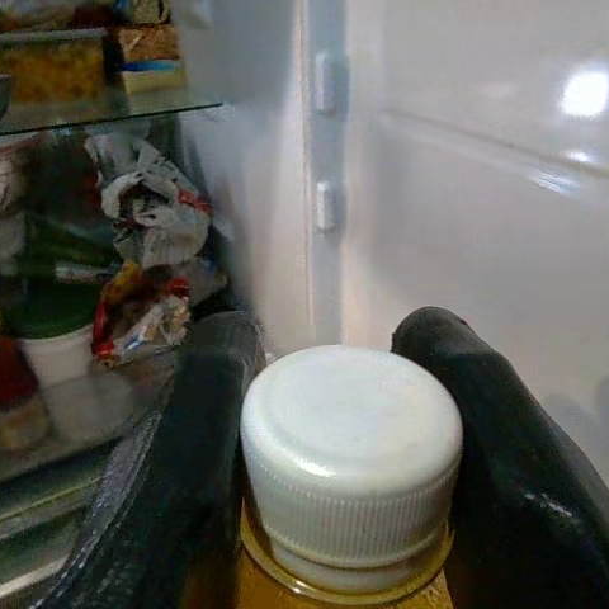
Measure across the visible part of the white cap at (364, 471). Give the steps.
Actual size: about 2.5 cm
Edges: (244, 454), (454, 484)
Size in pixels = sqrt((454 - 244)^2 + (484 - 454)^2) = 212 px
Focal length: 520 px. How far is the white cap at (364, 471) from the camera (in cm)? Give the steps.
Depth = focal length * actual size / size in pixels = 520 * 2.5 / 212 = 6.1 cm
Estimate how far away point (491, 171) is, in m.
0.20
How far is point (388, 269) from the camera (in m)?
0.30
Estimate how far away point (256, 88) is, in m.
0.42
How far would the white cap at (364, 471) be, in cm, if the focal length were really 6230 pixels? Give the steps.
Depth = focal length * actual size / size in pixels = 6230 * 2.5 / 212 = 73.5 cm
